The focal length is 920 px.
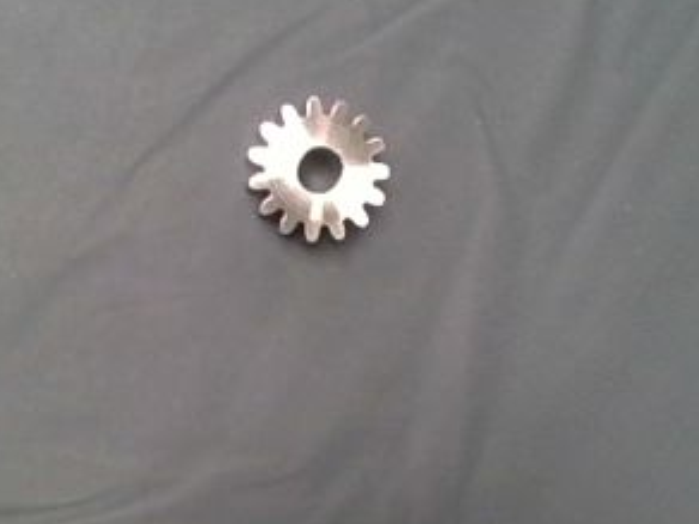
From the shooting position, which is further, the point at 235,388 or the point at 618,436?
the point at 618,436

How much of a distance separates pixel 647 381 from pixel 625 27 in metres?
0.141

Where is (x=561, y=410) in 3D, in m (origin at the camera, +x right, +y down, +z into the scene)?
(0.086, 0.061, 0.376)

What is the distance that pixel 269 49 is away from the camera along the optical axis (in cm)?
35.0

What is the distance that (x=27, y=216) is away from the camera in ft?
1.108

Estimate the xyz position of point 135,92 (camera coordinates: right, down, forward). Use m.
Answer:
(-0.080, -0.062, 0.342)

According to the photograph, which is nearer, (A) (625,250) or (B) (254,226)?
(B) (254,226)

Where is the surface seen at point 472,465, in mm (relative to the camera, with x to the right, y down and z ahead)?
(50, 83, 371)

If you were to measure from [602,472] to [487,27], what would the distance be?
18.5 centimetres

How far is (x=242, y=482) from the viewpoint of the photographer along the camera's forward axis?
0.356 meters

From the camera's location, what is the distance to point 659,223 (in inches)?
14.91

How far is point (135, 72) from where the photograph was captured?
1.122ft

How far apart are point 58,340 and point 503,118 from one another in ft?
0.628

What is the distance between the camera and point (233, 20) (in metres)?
0.347

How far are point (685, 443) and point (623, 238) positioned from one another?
0.091 meters

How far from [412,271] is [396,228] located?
0.018 meters

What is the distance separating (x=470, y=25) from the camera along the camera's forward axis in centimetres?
36.2

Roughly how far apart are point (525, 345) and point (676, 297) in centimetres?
6.6

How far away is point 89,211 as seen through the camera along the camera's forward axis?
34.2cm

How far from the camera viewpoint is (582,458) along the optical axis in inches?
14.89
